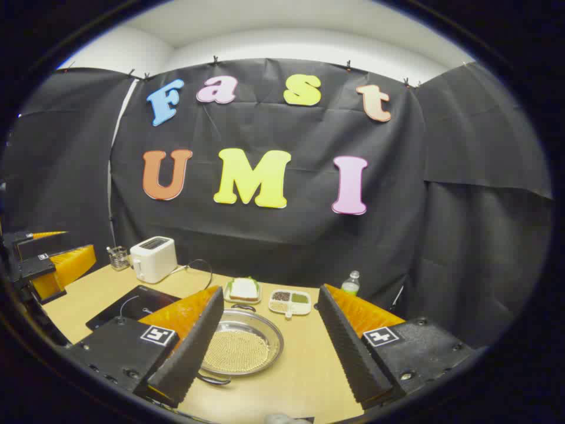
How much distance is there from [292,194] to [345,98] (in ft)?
2.29

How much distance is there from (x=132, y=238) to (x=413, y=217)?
1598mm

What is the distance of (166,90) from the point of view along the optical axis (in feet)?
2.63

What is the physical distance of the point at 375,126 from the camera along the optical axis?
2.720ft

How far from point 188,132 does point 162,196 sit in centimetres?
42.5

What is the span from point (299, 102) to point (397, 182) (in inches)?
27.58

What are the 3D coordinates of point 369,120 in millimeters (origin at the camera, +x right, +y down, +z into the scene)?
(476, -555, 831)

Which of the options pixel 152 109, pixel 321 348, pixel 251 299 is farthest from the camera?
pixel 152 109

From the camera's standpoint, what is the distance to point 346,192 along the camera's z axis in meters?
0.87

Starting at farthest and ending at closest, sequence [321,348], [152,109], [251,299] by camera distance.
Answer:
[152,109] → [251,299] → [321,348]

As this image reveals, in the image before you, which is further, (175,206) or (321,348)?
(175,206)

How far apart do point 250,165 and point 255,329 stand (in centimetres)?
79.6

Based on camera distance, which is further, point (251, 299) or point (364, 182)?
point (364, 182)

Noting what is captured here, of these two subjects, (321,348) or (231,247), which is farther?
(231,247)

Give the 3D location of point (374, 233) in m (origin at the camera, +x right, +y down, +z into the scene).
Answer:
(0.464, 0.120, 0.875)

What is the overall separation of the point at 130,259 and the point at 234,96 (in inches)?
44.27

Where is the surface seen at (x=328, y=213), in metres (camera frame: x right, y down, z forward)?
(0.218, 0.007, 0.885)

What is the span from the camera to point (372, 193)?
0.86 m

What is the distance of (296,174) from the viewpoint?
2.920 ft

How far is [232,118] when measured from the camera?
877 mm

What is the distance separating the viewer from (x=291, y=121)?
874 mm

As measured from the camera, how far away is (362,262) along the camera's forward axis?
893 millimetres

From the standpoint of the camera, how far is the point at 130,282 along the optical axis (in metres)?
0.54
